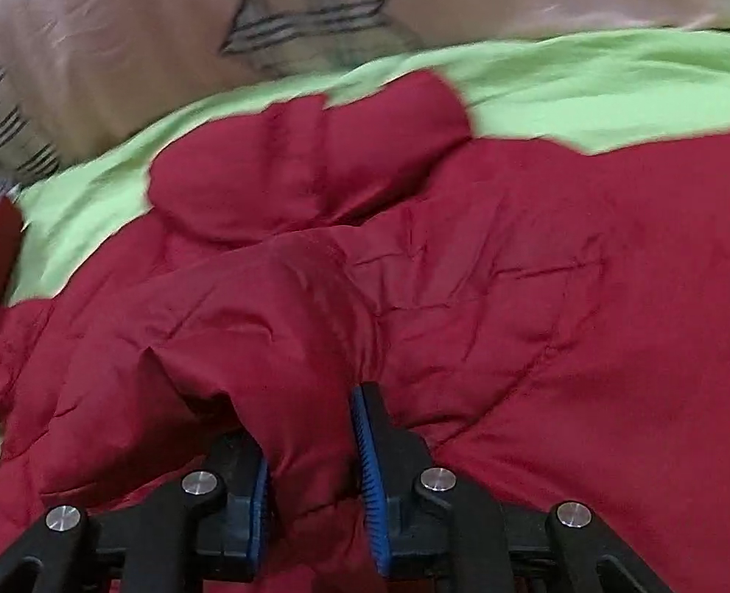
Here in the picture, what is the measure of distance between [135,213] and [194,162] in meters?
0.145

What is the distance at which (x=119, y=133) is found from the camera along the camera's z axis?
466 mm

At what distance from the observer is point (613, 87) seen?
12.90 inches

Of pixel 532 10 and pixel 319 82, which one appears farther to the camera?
pixel 319 82

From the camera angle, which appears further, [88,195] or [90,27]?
[88,195]

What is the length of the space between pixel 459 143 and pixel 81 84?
0.416 m

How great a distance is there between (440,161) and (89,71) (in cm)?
39.3

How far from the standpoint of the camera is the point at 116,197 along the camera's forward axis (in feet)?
1.488

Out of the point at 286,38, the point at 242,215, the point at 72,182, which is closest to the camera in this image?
the point at 242,215

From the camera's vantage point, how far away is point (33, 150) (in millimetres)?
466

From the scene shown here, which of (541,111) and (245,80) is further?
(245,80)

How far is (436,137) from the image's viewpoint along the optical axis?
1.000 ft

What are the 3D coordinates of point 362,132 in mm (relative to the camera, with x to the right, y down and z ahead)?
(0, -118, 313)

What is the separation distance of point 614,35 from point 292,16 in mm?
308

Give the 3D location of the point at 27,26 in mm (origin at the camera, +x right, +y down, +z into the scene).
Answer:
(-363, -301, 327)

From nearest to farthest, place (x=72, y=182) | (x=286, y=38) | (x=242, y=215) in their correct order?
(x=242, y=215)
(x=286, y=38)
(x=72, y=182)

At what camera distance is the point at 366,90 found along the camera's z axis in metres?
0.404

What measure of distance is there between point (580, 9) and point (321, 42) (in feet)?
0.842

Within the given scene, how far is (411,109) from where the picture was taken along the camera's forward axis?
0.310 m

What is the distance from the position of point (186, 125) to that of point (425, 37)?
27.3cm

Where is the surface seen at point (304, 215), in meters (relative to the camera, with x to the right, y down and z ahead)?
(-0.041, -0.056, 0.307)

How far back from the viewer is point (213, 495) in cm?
7.0

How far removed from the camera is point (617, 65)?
326 millimetres
